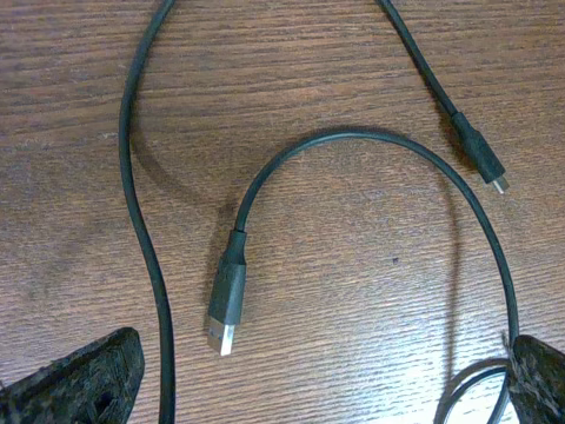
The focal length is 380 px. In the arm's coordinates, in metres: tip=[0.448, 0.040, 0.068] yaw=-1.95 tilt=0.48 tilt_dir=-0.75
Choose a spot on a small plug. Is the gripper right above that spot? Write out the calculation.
Small plug: pixel (226, 302)
Spot straight below the gripper: (297, 292)
Offset right in the image ≈ -0.031 m
Offset up in the image ≈ -0.001 m
Image right, in the arm's axes = (cos(yaw), sin(yaw)) = (cos(-1.95), sin(-1.95)) = (-0.370, -0.929)
Image up, in the arm's axes = (-sin(yaw), cos(yaw)) = (0.929, -0.370)
Move = offset right × image right + offset up × image up = -0.031 × (-0.370, -0.929) + (-0.001) × (0.929, -0.370) = (0.011, 0.029) m
Target = tip + move = (0.448, 0.040) + (0.011, 0.029) = (0.459, 0.069) m
Distance to move = √(0.011² + 0.029²) = 0.031 m
Lined up (within 0.02 m)? 0.031 ≥ 0.02, so no
